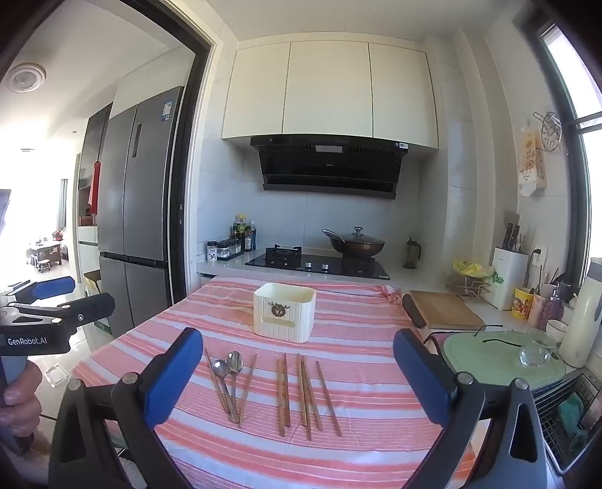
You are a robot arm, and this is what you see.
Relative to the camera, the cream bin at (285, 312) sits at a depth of 23.5 inches.
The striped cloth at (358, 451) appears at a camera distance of 10.3 inches.
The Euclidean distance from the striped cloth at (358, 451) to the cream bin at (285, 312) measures 15.5 inches.
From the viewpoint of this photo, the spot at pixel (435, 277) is 40.9 inches away.
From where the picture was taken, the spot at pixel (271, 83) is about 42.5 inches away.
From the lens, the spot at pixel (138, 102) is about 39.8 inches away.
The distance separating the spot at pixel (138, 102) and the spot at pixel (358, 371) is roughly 74.3 inches.
